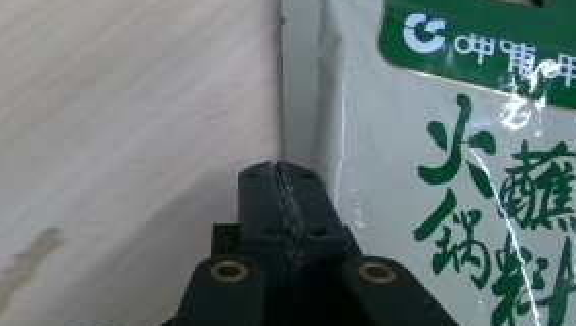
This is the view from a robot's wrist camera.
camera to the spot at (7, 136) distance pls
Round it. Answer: 5 in
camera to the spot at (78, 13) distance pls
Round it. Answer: 5 in
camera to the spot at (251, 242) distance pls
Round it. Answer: 3 in
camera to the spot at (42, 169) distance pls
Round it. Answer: 4 in
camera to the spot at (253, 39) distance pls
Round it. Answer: 5 in
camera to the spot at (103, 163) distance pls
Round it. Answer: 5 in
